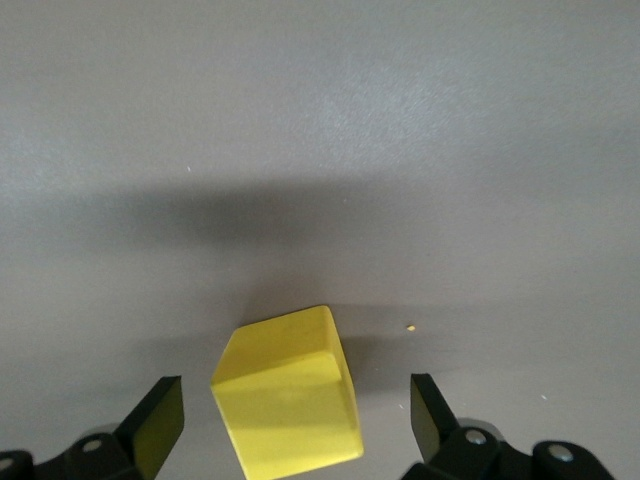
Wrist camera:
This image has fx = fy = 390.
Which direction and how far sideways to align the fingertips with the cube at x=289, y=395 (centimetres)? Left by 0.2 centimeters
